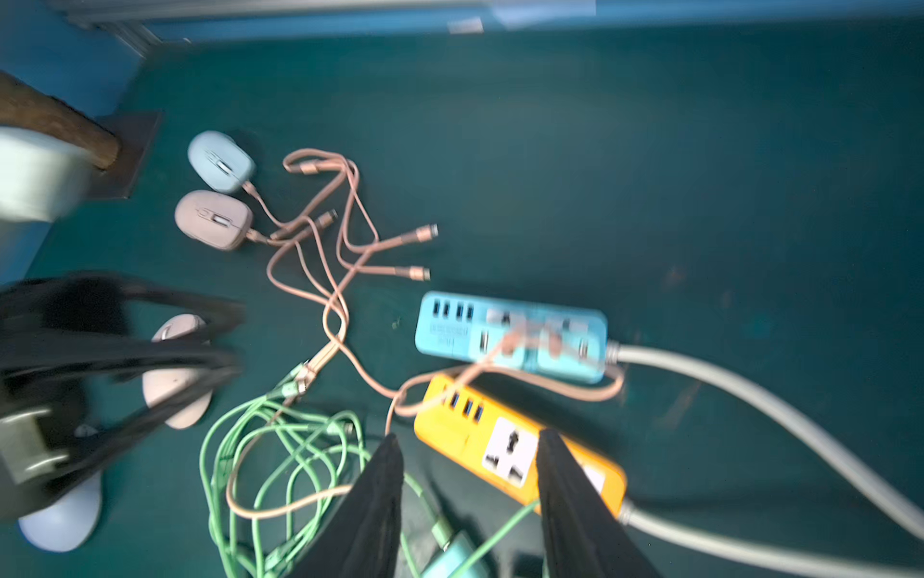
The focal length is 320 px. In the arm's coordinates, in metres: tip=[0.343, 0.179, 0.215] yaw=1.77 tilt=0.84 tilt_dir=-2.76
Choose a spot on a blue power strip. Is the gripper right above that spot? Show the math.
Blue power strip: at (463, 323)
Spot straight below the gripper: (508, 422)
Offset right in the picture: about -0.037 m
Offset up in the picture: about 0.076 m
Picture right, in the arm's axes = (cos(yaw), sin(yaw)) = (cos(1.77), sin(1.77)) = (-0.198, 0.980)
Picture up, in the arm's axes = (-sin(yaw), cos(yaw)) = (-0.980, -0.198)
Move = offset right * picture right + offset up * picture up = -0.037 * (-0.198, 0.980) + 0.076 * (-0.980, -0.198) = (-0.067, -0.051) m
Goal = tip + move = (0.343, 0.179) + (-0.067, -0.051) = (0.276, 0.128) m
Length of the move = sqrt((-0.067)^2 + (-0.051)^2) = 0.084 m
Lined up (within 0.02 m)? 0.084 >= 0.02, so no
